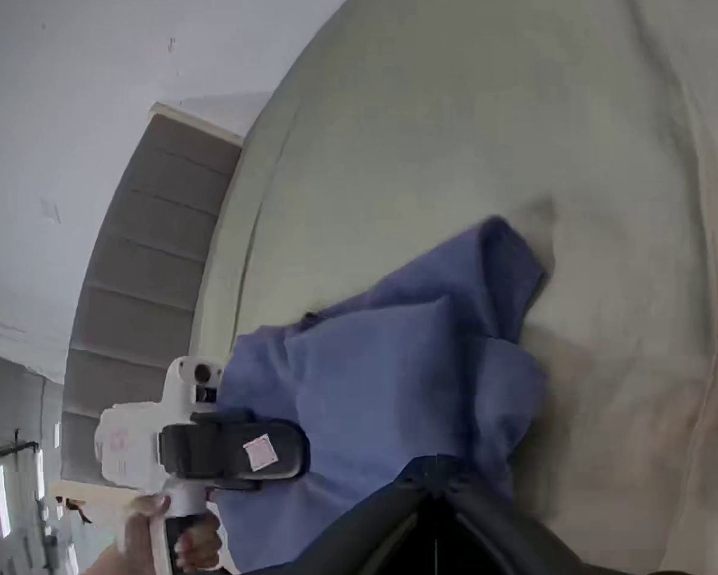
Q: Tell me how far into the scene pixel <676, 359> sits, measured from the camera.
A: Close to 69 mm.
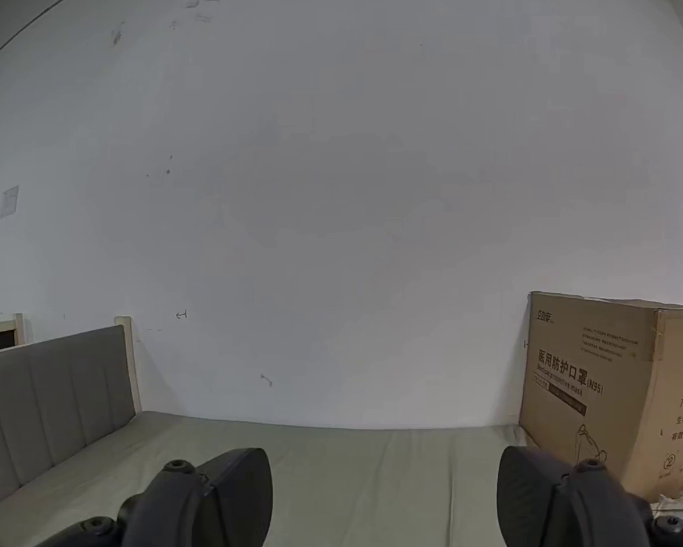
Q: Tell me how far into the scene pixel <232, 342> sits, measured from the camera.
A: Close to 1114 mm.
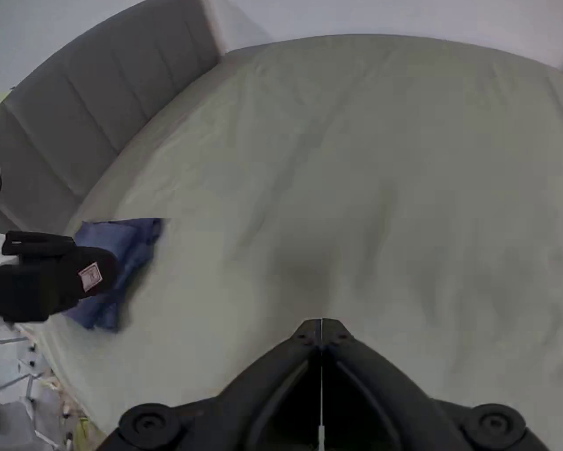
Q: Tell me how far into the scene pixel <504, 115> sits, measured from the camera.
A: Close to 311 mm.
